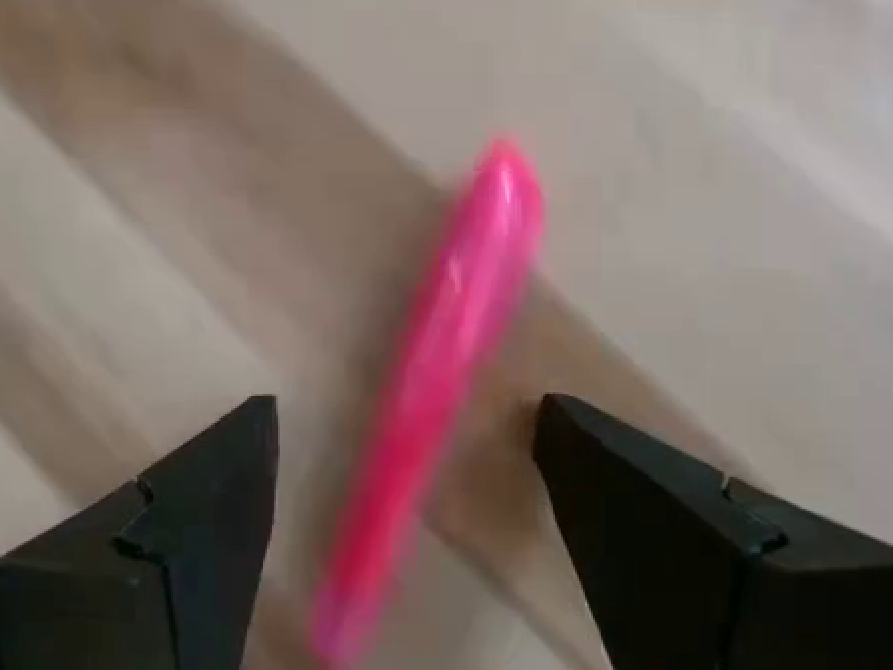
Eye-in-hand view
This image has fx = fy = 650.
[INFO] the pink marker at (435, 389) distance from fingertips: 14 mm
